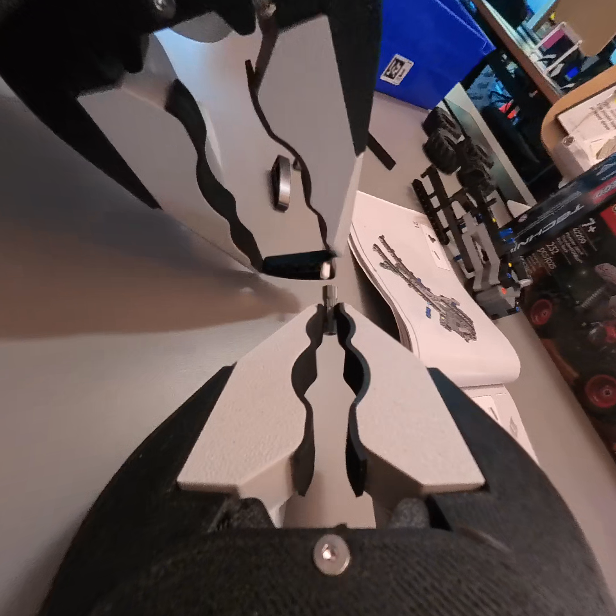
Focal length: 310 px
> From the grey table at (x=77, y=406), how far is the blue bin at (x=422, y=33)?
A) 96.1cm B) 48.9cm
B
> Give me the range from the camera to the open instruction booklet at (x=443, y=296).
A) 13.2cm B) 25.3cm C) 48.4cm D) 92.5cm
B
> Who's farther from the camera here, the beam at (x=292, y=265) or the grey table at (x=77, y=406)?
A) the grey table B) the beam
B
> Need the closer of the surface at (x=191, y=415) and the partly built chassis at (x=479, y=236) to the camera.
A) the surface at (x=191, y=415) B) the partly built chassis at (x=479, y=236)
A
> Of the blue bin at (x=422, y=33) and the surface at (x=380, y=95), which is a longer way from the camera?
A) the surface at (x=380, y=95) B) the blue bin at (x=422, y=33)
A
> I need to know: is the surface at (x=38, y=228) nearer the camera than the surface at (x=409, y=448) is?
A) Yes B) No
B
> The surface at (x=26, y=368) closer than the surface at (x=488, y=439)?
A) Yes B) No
B
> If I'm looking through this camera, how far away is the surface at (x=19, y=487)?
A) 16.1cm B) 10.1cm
B
